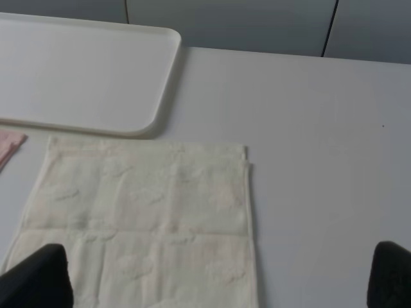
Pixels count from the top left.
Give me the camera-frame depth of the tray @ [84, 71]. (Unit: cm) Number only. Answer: 59.7
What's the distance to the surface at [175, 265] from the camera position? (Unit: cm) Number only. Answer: 39.8
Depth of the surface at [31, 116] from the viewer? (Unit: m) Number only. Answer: 0.529
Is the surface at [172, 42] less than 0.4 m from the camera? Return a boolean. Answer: False
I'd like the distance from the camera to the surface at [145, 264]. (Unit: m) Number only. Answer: 0.397
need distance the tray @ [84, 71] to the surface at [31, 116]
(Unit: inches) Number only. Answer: 4.5
